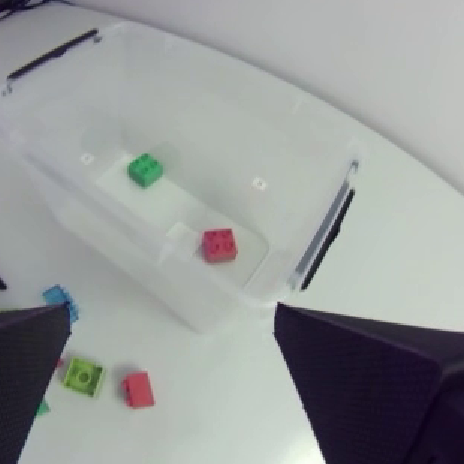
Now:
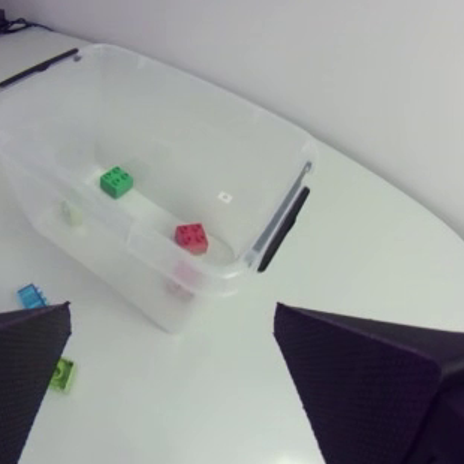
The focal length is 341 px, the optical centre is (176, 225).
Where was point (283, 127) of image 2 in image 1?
[326, 119]
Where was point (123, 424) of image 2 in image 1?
[151, 427]
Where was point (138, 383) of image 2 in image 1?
[167, 386]
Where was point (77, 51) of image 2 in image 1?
[96, 32]
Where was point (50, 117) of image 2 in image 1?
[70, 104]
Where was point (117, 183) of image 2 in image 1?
[146, 171]
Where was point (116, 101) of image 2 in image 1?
[141, 83]
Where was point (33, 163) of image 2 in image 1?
[51, 167]
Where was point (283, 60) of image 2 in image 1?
[318, 35]
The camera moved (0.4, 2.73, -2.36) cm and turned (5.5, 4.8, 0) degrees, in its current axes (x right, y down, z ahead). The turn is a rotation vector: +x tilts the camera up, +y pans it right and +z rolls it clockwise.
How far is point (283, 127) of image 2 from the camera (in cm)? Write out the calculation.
Same point in image 1: (326, 119)
Lens distortion: too large to triangulate
Depth ≈ 29.4 cm
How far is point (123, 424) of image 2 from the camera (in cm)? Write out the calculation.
Same point in image 1: (151, 427)
Lens distortion: too large to triangulate
Depth ≈ 27.9 cm
